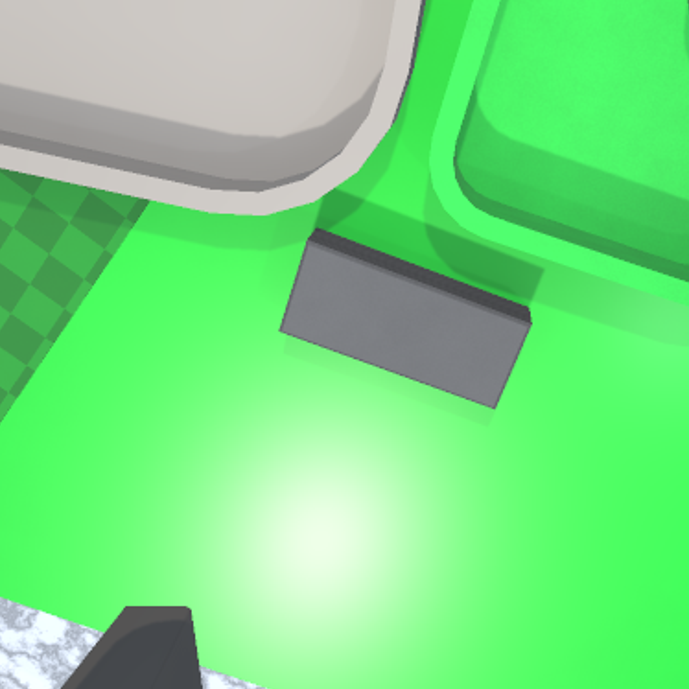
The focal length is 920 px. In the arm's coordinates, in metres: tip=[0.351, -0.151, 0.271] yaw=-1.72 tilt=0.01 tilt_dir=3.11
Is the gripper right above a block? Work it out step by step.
Block: at (404, 319)
Where the gripper would land: (480, 270)
Error right in the picture ≈ -0.025 m
Error up in the picture ≈ -0.011 m
Picture right, in the arm's axes = (cos(yaw), sin(yaw)) = (cos(-1.72), sin(-1.72)) = (-0.149, -0.989)
Picture up, in the arm's axes = (-sin(yaw), cos(yaw)) = (0.989, -0.149)
Move = error right * picture right + error up * picture up = -0.025 * (-0.149, -0.989) + (-0.011) * (0.989, -0.149) = (-0.007, 0.026) m
Goal = tip + move = (0.351, -0.151) + (-0.007, 0.026) = (0.344, -0.125) m
Distance to move = sqrt((-0.007)^2 + 0.026^2) = 0.027 m
Lined up (within 0.02 m)? 0.027 >= 0.02, so no
